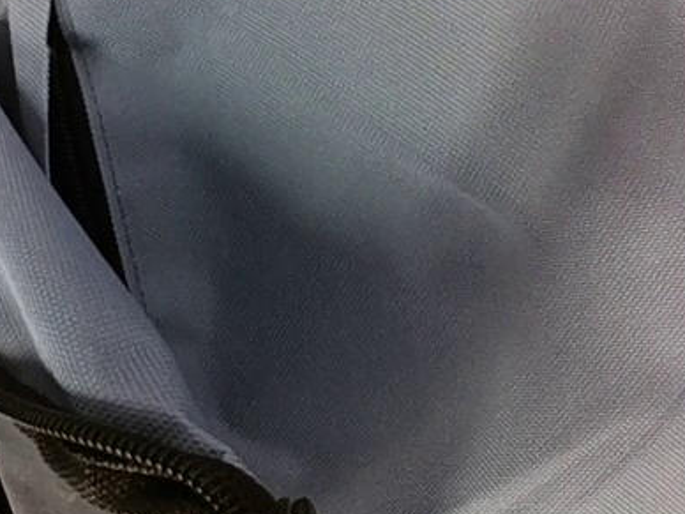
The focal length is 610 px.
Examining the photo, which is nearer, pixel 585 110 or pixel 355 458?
pixel 585 110

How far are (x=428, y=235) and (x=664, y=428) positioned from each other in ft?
0.237

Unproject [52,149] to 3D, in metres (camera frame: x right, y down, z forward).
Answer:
(-0.071, -0.026, 0.135)

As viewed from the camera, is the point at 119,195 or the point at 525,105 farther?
the point at 119,195

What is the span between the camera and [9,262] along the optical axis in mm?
105

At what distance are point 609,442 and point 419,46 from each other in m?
0.099

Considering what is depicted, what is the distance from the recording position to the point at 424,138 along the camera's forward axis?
0.437 feet

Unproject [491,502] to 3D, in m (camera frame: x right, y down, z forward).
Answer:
(0.037, 0.059, 0.136)

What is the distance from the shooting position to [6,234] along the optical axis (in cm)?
10.7

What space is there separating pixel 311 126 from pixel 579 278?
0.231ft

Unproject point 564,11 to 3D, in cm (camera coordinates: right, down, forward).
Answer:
(4.9, -5.1, 11.8)

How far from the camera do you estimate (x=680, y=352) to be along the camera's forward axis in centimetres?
12.2

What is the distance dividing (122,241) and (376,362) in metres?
0.070

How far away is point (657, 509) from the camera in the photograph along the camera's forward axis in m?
0.127

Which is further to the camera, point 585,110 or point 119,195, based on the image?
point 119,195

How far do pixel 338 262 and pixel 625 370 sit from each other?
0.071 m

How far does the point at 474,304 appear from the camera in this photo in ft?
0.449

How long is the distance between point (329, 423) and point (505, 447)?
1.69 inches

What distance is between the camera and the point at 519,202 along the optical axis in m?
0.131

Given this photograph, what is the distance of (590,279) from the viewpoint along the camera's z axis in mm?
127

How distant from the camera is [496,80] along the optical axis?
12.5 cm
